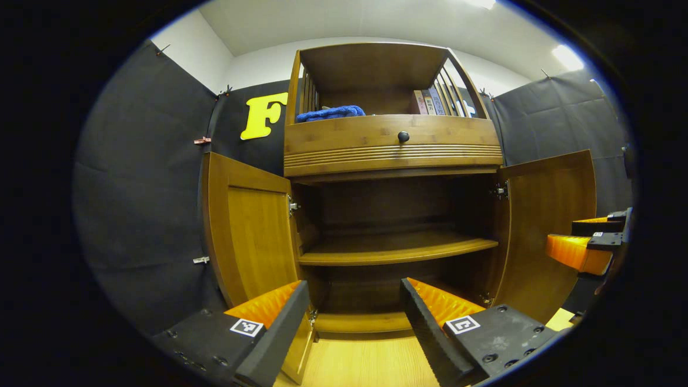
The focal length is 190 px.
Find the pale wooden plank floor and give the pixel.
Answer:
(358, 372)

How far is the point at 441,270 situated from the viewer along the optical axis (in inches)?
27.89

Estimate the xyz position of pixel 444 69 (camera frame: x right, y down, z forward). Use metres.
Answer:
(0.394, -0.564, 0.510)

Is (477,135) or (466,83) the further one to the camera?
(466,83)

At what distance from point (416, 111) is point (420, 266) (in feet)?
2.45

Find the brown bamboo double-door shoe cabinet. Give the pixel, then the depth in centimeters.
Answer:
(391, 150), 39.6 centimeters

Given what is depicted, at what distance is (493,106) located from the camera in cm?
89.9

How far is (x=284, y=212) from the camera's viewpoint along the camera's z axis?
1.237 ft

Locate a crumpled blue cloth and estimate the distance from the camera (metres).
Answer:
(330,113), 0.465 metres

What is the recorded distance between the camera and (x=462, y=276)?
55.1 cm

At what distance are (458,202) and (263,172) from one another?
2.164 ft

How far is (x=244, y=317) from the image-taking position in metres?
0.07

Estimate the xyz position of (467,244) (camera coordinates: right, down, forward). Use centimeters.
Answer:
(31.0, 14.7, 38.5)

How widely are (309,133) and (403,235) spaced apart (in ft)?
1.55

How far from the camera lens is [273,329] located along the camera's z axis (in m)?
0.07

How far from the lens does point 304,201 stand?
0.53 meters

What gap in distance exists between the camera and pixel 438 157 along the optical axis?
37.9 cm

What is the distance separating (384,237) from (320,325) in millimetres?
404

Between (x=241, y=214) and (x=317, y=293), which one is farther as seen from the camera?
(x=317, y=293)

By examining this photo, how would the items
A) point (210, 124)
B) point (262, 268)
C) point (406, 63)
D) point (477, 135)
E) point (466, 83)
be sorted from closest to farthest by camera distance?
point (262, 268), point (477, 135), point (466, 83), point (406, 63), point (210, 124)
